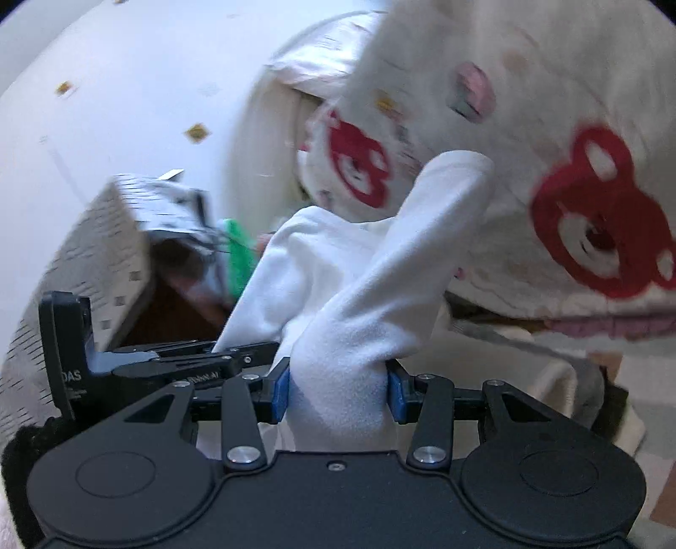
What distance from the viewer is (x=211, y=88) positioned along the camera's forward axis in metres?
1.091

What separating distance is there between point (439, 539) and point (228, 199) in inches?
48.97

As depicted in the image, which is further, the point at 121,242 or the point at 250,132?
the point at 250,132

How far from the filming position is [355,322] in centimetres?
11.8

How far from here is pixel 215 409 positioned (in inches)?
3.21

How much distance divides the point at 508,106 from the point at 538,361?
0.970 ft

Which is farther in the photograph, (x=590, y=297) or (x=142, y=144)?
(x=142, y=144)

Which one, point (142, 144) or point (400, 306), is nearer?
point (400, 306)

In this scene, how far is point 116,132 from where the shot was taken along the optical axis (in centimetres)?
96.8

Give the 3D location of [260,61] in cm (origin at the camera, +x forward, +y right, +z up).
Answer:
(112.3, -34.8, 106.6)

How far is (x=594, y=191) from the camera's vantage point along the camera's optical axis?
268 millimetres

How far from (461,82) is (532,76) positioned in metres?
0.107

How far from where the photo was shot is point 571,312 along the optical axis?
1.430 feet

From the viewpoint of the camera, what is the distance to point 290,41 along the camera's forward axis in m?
1.097

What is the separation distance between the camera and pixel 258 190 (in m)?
1.133

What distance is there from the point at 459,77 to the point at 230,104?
3.732ft

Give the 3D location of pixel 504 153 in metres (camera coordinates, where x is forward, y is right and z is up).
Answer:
(0.346, 0.224, 0.186)

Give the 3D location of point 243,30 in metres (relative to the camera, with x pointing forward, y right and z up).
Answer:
(1.097, -0.454, 1.298)

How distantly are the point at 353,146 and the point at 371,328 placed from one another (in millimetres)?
623

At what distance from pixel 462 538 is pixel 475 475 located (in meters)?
0.015

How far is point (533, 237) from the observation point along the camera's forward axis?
1.362ft

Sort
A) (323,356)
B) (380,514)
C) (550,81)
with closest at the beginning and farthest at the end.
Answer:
(380,514), (323,356), (550,81)

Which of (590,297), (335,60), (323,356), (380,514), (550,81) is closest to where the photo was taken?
(380,514)
